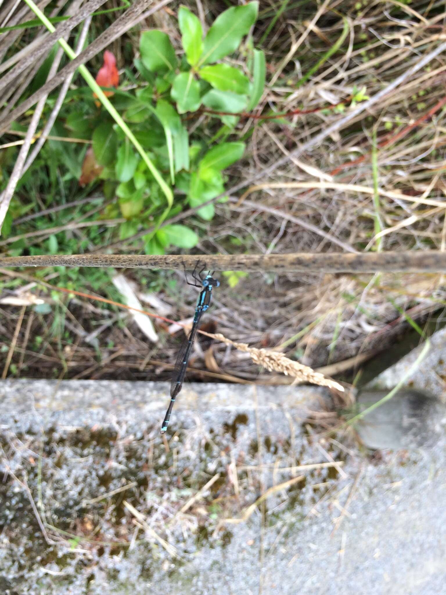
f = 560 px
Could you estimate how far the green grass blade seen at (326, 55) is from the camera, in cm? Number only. 36.5
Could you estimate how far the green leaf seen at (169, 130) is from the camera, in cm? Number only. 30.8
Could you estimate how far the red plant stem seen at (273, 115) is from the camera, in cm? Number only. 36.2
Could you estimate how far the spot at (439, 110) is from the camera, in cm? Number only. 38.9
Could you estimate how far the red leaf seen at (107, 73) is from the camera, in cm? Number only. 31.8
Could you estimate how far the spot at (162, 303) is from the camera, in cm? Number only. 44.7
